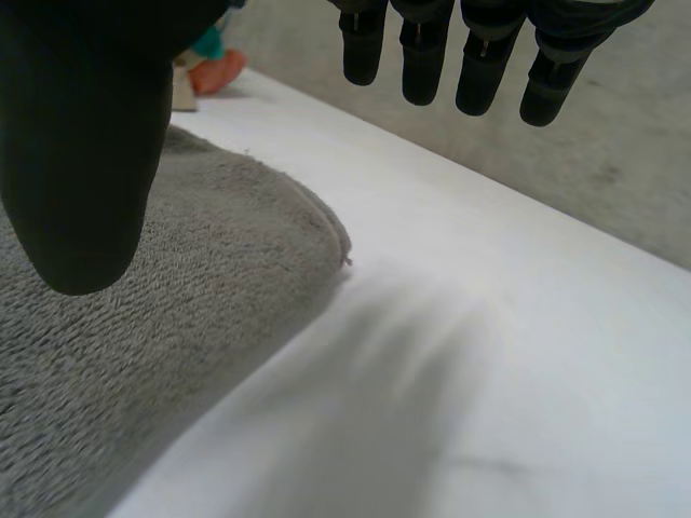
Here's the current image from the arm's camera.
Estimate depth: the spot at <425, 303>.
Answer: 11.5 in
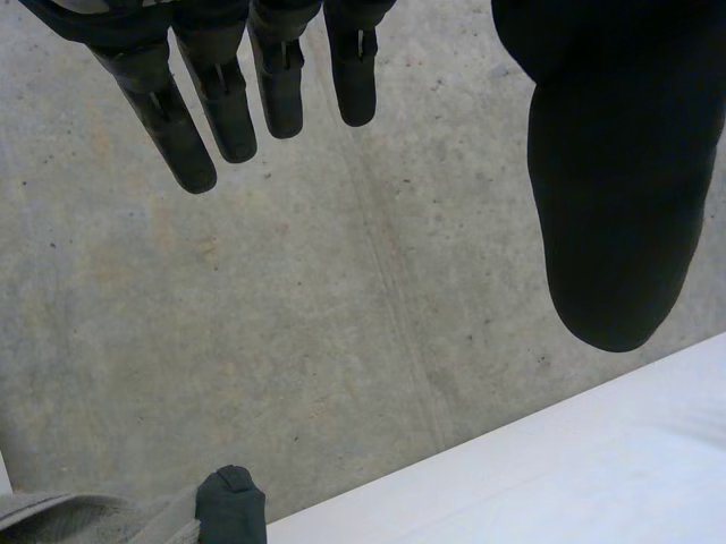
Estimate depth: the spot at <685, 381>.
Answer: 26.0 in
